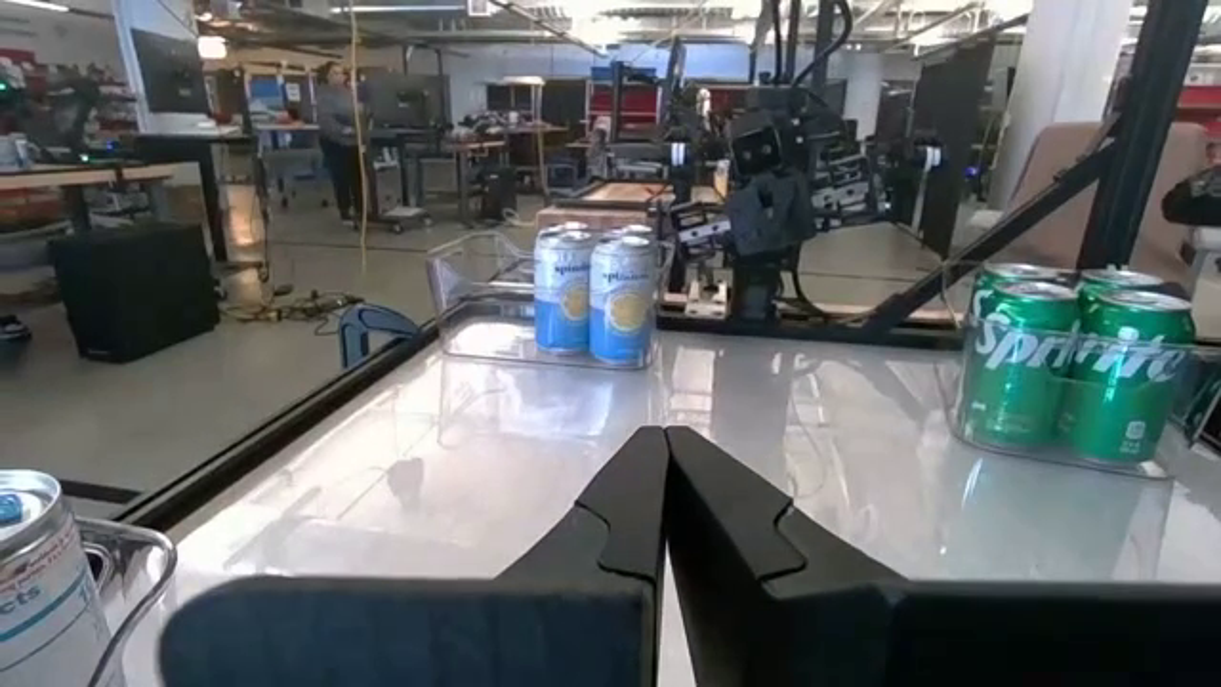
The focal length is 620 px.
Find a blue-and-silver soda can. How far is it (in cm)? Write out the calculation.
Pixel: (565, 245)
Edge pixels: (558, 352), (565, 230)
Apparent size = √((565 − 558)² + (352 − 230)²) = 122 px
Physical size ≈ 12.7 cm
Depth = focal length × physical size ÷ apparent size = 620 × 12.7 ÷ 122 = 64.5 cm
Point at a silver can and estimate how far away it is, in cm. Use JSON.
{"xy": [52, 619], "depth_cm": 16.7}
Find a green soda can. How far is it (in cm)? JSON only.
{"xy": [1002, 273], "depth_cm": 52.4}
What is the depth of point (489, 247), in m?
0.740
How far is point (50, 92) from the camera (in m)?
3.117
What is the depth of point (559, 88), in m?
4.464
